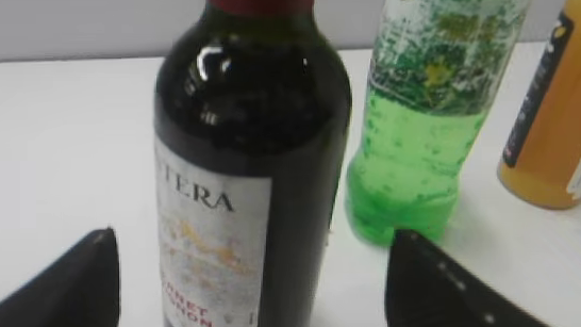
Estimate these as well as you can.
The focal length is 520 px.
(1) how much further does the gripper need to advance to be level with the wine bottle @ (247, 166)
Tell me briefly.
Solution: Still 2.6 cm.
(2) How far vertically does the wine bottle @ (247, 166) sit from the gripper's forward line, in the gripper's own frame? Tell me briefly.
Solution: 1.4 cm up in the wrist view.
